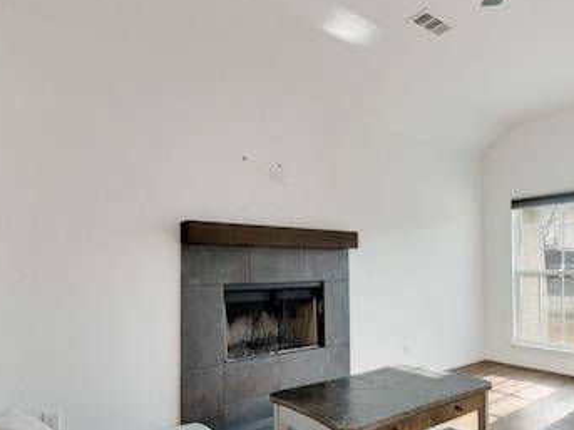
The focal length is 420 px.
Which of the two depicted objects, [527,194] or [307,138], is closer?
[307,138]

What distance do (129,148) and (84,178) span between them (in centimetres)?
32

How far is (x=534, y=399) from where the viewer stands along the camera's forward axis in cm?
314

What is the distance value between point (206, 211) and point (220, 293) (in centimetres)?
58

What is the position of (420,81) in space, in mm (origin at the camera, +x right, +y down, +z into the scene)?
(1172, -1133, 3624)

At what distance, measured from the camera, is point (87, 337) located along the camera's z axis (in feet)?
8.85

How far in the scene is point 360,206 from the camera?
3.84 meters

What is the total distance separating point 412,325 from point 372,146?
1.78 metres

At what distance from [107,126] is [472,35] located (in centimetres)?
247

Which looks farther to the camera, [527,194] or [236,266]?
[527,194]

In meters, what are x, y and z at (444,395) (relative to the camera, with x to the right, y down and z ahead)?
(0.83, 0.96, 2.03)

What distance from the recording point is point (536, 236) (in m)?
4.29

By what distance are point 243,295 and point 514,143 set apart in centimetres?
343

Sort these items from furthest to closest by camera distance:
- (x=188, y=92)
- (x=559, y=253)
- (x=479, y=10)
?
1. (x=559, y=253)
2. (x=188, y=92)
3. (x=479, y=10)

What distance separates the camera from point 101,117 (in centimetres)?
291

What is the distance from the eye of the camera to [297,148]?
3.56 meters

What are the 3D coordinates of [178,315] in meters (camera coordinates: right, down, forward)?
(-0.68, 0.68, 2.93)

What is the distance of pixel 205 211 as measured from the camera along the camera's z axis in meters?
3.14

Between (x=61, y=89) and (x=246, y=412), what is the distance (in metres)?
2.29

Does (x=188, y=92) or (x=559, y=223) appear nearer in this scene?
(x=188, y=92)

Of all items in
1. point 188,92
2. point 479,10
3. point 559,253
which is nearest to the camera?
point 479,10

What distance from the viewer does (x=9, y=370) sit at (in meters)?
2.53

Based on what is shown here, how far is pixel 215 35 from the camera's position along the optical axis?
3.05m
